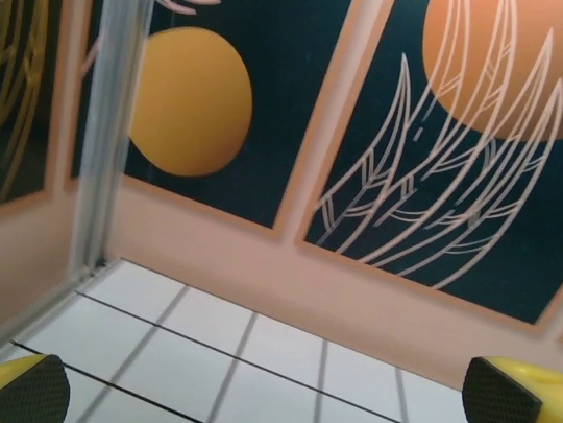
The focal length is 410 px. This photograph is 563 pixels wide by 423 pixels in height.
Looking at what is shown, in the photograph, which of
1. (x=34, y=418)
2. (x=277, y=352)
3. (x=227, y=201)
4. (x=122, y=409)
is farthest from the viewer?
(x=227, y=201)

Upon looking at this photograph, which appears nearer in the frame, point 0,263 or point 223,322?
point 0,263

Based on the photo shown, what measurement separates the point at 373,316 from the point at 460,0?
14.79 inches

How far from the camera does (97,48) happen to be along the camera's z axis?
17.64 inches

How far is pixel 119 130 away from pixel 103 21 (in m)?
0.124

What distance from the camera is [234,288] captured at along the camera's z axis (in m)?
0.566

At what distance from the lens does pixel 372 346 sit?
0.557m

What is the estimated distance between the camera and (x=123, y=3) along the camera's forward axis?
444mm

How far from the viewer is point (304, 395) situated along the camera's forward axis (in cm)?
44.0

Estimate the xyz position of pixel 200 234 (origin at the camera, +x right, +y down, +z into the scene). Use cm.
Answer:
(-10.9, 3.1, 54.8)

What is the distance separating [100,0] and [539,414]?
19.58 inches

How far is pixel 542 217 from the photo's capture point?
1.578 feet

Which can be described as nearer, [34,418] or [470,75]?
[34,418]

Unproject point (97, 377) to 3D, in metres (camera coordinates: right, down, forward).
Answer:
(-0.174, 0.156, 0.374)

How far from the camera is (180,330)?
46.9cm

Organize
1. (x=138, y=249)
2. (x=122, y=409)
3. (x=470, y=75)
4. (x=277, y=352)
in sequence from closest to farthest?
(x=122, y=409), (x=470, y=75), (x=277, y=352), (x=138, y=249)

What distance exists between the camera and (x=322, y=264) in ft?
1.763

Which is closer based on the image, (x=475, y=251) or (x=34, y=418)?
(x=34, y=418)

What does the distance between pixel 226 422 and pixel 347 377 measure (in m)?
0.172

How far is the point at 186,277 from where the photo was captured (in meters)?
0.568

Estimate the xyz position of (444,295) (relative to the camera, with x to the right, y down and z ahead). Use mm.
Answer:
(205, 105, 526)

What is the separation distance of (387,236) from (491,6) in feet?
0.863

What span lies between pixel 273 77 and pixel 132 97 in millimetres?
176
